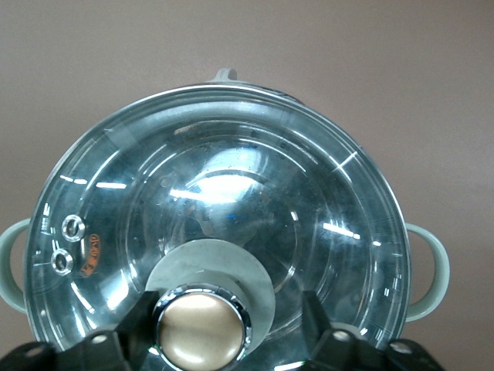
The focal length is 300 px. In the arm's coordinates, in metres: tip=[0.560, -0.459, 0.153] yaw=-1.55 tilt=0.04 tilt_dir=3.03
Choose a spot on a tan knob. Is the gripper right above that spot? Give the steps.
Tan knob: at (203, 331)
Spot straight below the gripper: (230, 302)
Offset right in the image ≈ -0.010 m
Offset up in the image ≈ 0.005 m, ignoring height (the point only appears below the landing spot because of the viewpoint)
Image right, in the arm's axes = (cos(yaw), sin(yaw)) = (cos(-1.55), sin(-1.55)) = (0.021, -1.000)
Image up, in the arm's axes = (-sin(yaw), cos(yaw)) = (1.000, 0.021)
Move = offset right * image right + offset up * image up = -0.010 * (0.021, -1.000) + 0.005 * (1.000, 0.021) = (0.005, 0.010) m
Goal = tip + move = (0.560, -0.459) + (0.005, 0.010) = (0.565, -0.449) m
Distance to move = sqrt(0.005^2 + 0.010^2) = 0.011 m
Lined up (within 0.02 m)? 0.011 < 0.02, so yes
